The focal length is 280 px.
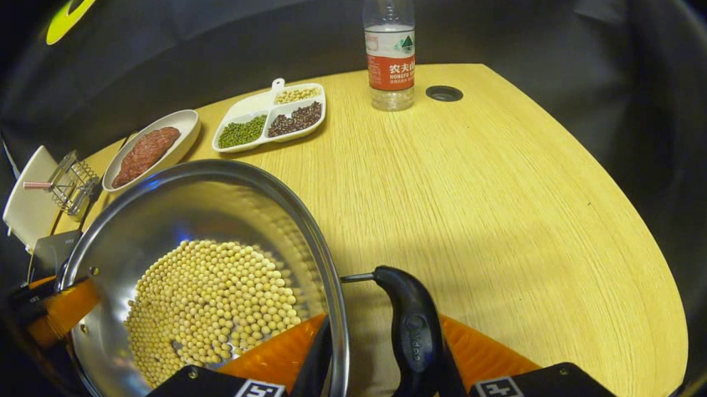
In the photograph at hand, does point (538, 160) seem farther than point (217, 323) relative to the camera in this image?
Yes

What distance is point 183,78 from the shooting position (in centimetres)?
40.0

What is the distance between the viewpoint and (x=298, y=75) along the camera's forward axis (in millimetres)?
447

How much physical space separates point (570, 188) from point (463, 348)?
0.225 m

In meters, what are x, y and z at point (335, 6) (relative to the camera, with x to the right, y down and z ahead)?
(-0.038, -0.366, 0.338)

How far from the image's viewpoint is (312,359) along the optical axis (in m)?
0.090

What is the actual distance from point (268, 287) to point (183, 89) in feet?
1.610

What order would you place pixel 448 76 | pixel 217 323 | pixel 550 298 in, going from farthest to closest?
pixel 448 76 > pixel 217 323 > pixel 550 298

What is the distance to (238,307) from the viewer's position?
0.180m

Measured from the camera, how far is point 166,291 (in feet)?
0.626

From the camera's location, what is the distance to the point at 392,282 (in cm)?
12.6

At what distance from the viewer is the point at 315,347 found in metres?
0.101

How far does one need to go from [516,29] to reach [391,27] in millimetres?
328

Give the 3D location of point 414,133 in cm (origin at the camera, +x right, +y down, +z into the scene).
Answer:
(6.9, -8.6, 29.4)

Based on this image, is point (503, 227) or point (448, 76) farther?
point (448, 76)

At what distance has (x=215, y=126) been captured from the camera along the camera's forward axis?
0.392 metres
